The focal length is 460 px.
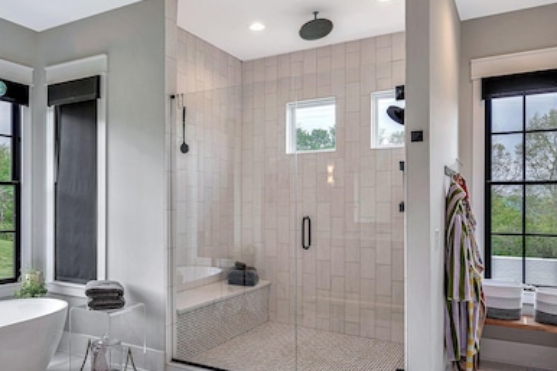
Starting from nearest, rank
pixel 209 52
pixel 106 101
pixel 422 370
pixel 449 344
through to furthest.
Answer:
pixel 422 370
pixel 449 344
pixel 106 101
pixel 209 52

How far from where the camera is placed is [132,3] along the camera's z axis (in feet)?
12.0

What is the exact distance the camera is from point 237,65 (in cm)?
516

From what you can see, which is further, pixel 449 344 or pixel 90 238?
pixel 90 238

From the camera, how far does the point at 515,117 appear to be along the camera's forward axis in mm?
4132

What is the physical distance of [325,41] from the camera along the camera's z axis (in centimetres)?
468

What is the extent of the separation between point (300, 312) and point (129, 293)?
4.52 feet

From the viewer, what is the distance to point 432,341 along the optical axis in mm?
2680

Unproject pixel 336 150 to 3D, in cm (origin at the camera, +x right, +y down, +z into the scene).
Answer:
(43, -26, 357)

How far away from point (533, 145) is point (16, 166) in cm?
448

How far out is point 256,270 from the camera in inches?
144

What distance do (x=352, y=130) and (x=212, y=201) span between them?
1222mm

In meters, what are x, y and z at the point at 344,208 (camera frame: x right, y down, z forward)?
(0.48, 0.18, 3.50)

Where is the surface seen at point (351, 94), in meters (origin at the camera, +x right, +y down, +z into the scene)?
(0.56, -0.71, 3.77)

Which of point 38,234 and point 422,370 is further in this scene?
point 38,234

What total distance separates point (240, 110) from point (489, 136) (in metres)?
2.14

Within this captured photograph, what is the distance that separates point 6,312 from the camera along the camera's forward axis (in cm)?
342

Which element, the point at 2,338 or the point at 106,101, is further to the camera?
the point at 106,101

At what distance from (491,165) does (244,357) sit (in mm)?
2628

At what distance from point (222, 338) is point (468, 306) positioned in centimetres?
182

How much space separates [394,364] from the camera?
333 cm

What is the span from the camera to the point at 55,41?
4.06 m

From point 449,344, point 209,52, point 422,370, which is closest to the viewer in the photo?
point 422,370
